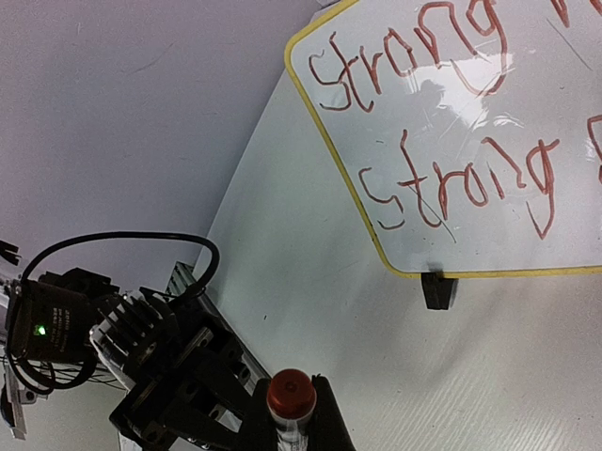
The surface at [190, 368] or the surface at [289, 271], farther from camera? Answer: the surface at [289, 271]
Could you estimate how far the surface at [273, 238] is from the camera? In cm, please. No need to be exact. Say it as you would aloud. Answer: forty-nine centimetres
How much is the distance from the surface at [517, 413] to the surface at [190, 368]? In cm, please. No need to be exact. Say it as you would aloud. Answer: twenty-three centimetres
Who is nearer to the camera, the surface at [251, 38] or the surface at [517, 413]? Answer: the surface at [517, 413]
